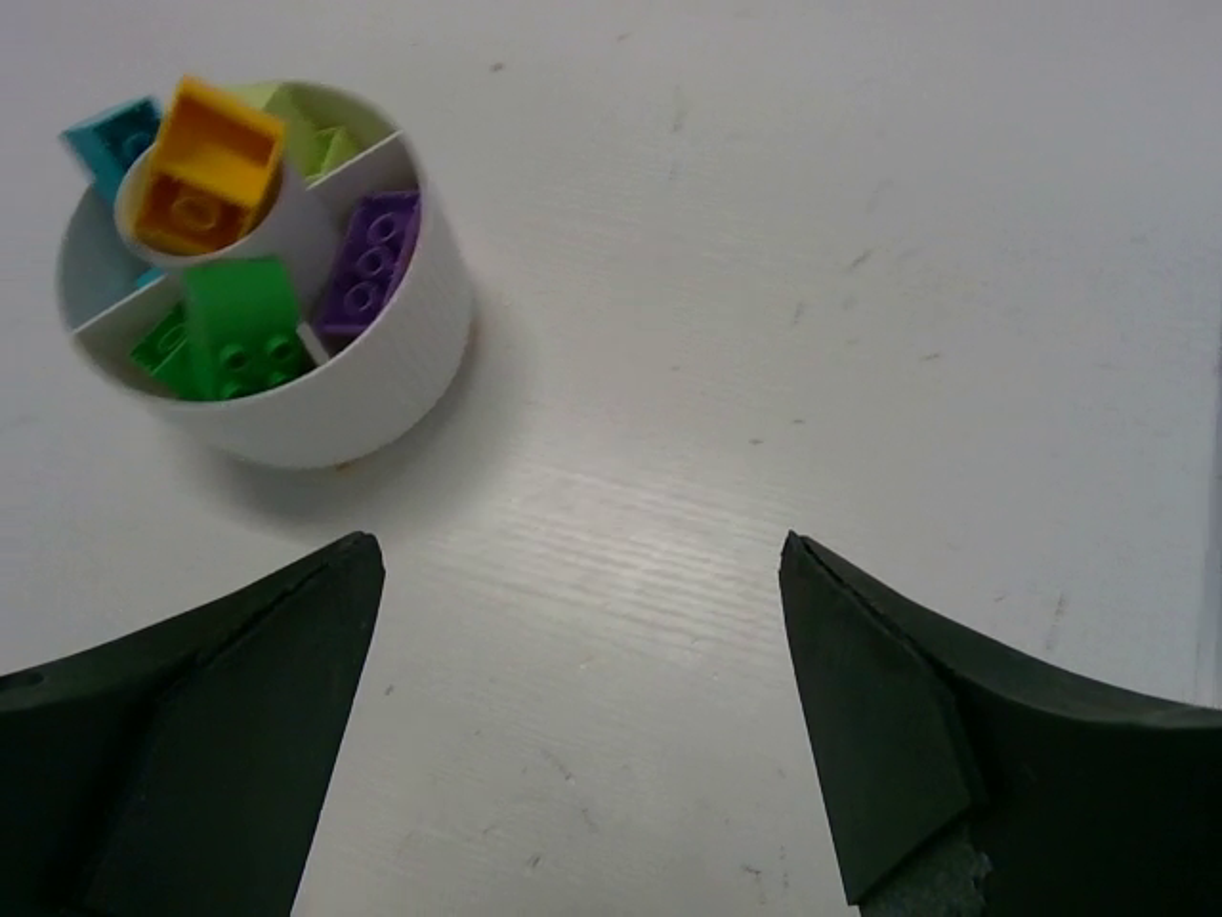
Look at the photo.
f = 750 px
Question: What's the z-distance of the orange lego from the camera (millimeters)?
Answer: 239 millimetres.

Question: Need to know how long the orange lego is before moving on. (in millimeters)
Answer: 56 millimetres.

